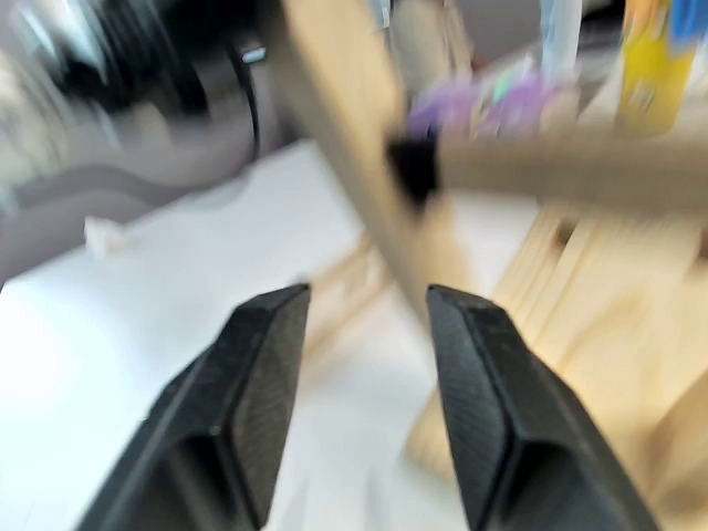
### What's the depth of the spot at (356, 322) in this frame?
26.1 centimeters

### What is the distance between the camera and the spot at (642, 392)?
16.7 centimeters

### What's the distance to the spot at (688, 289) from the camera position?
20.2 centimeters

